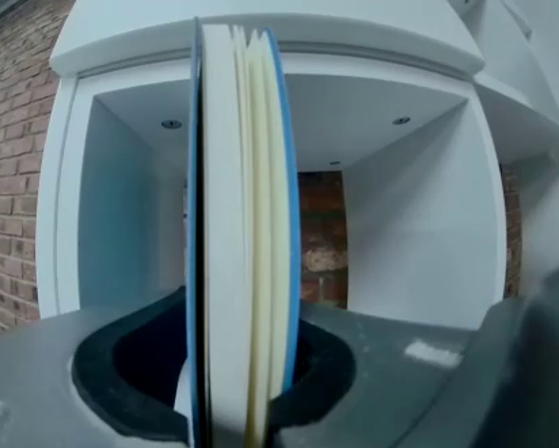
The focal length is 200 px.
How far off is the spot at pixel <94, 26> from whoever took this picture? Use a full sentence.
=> Looking through the camera, the spot at pixel <94, 26> is about 1.9 in away.
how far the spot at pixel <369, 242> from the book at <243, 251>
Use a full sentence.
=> The distance separating the spot at pixel <369, 242> and the book at <243, 251> is roughly 10.1 in.
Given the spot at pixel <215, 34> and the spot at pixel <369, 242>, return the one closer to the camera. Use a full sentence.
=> Comparing the spot at pixel <215, 34> and the spot at pixel <369, 242>, the smaller distance from the camera belongs to the spot at pixel <215, 34>.
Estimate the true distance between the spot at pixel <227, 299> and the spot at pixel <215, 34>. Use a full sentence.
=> The direct distance between the spot at pixel <227, 299> and the spot at pixel <215, 34> works out to 3.9 in.
